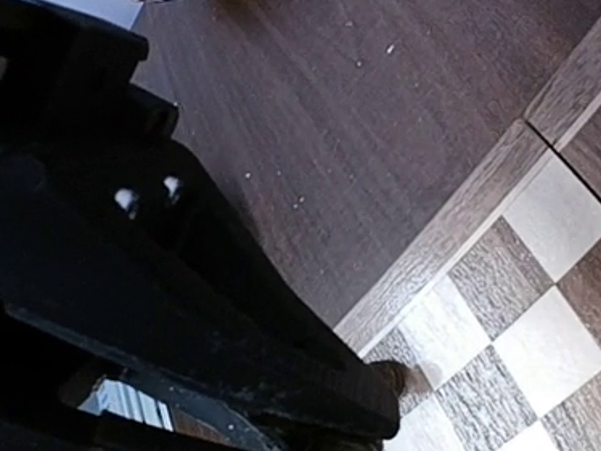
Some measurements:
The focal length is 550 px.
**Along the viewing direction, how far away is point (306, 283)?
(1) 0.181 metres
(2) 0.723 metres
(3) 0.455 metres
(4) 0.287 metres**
4

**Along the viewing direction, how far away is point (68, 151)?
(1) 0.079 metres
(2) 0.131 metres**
1

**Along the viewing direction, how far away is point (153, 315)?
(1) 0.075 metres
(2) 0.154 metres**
1

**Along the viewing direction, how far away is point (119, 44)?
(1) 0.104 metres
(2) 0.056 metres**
1

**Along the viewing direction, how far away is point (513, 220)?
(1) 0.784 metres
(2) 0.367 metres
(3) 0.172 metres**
3

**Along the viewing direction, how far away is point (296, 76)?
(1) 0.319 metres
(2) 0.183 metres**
1

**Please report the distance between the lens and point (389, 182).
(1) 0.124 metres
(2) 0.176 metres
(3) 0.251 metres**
3

